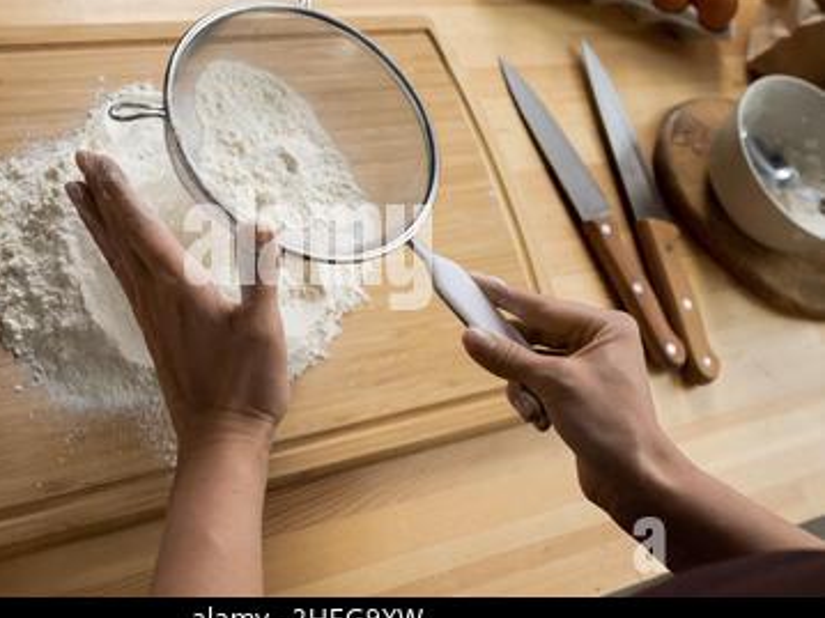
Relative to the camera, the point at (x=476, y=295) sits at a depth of 85.3 centimeters.
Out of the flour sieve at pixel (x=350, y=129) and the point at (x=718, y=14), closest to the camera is the flour sieve at pixel (x=350, y=129).
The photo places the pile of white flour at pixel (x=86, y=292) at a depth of 85.3 centimeters.
